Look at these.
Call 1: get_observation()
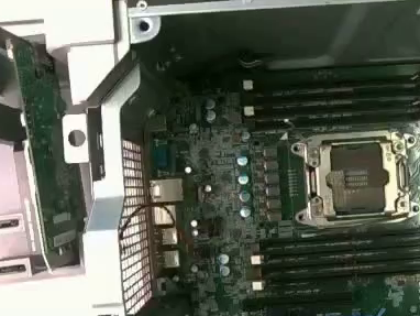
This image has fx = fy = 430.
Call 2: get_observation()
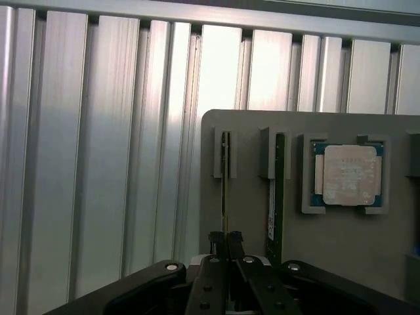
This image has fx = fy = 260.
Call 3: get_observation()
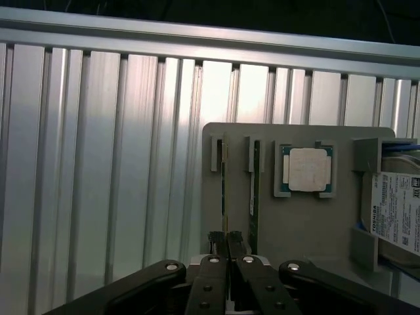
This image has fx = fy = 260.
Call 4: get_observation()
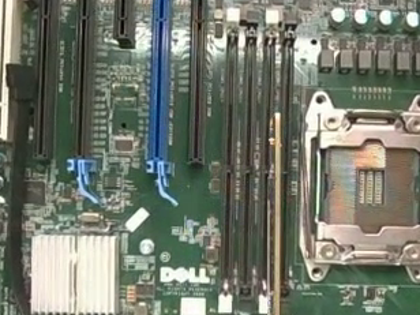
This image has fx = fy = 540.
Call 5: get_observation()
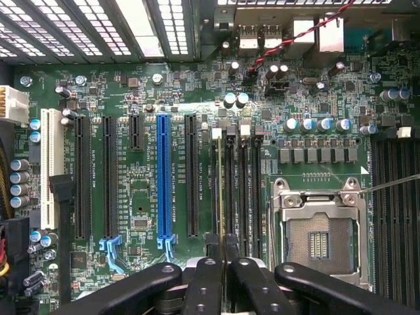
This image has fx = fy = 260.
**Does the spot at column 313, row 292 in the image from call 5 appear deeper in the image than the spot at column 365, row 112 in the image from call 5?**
no

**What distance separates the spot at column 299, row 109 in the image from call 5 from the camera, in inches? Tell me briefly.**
About 7.9 inches.

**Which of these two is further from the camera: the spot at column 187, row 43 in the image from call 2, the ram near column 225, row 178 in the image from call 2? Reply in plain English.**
the spot at column 187, row 43 in the image from call 2

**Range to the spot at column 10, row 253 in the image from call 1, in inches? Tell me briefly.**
14.8 inches from the camera.

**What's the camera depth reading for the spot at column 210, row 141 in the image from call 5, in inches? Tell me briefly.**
7.8 inches or so.

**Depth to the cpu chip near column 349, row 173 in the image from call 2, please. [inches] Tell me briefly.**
Approximately 7.1 inches.

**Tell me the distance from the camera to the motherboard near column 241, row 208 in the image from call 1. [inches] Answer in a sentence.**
It's 13.6 inches away.

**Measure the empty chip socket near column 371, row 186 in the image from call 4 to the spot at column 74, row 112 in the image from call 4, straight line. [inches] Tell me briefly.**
Around 6.6 inches, point to point.

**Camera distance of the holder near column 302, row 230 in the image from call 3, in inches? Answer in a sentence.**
I'd say 10.6 inches.

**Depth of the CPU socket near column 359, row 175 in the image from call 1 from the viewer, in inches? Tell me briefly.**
Depth: 13.4 inches.

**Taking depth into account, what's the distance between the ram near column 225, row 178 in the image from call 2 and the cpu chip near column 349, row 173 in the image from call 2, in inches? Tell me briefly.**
approx 3.5 inches

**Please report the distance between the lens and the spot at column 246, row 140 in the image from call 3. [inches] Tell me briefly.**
Depth: 10.4 inches.

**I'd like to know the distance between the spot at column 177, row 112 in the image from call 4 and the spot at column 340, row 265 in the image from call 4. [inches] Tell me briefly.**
Looks like 4.8 inches.

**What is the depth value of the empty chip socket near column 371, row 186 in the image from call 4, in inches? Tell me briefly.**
Estimated at 11.3 inches.

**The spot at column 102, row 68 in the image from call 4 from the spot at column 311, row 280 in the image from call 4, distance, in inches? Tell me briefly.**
About 6.4 inches.

